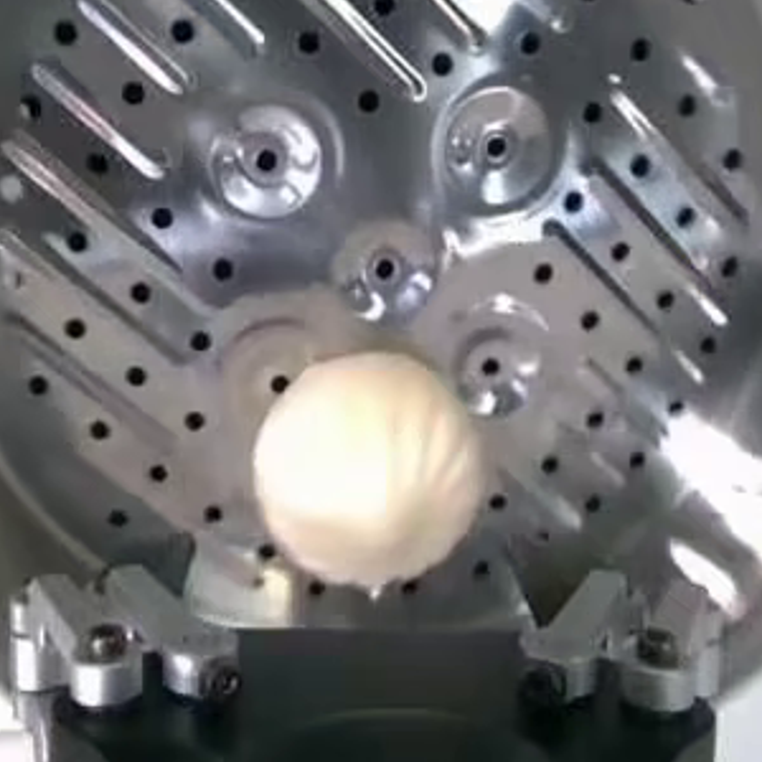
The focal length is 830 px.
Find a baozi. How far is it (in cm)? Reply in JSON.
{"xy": [369, 468], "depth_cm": 24.9}
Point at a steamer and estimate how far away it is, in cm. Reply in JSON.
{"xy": [636, 189], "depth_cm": 26.9}
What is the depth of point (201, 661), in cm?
14.6
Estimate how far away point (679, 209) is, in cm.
27.3
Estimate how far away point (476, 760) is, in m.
0.130
